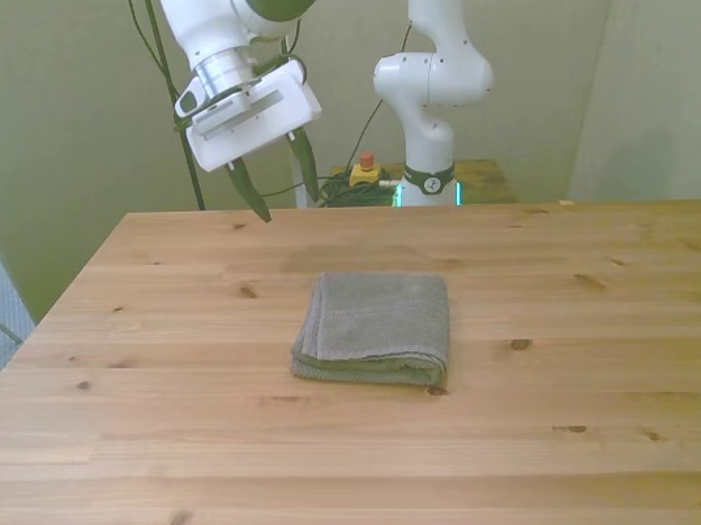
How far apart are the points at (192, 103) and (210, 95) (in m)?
0.037
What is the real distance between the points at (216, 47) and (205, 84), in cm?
4.8
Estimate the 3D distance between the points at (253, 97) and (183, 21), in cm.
12.4
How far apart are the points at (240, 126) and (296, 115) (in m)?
0.087
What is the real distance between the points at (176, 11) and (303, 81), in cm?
17.8
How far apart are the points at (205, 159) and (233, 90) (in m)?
0.114
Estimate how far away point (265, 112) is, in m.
0.682
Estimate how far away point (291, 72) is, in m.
0.661
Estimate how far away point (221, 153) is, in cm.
72.5
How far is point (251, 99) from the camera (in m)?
0.686
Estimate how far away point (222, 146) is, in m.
0.721
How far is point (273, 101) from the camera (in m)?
0.676
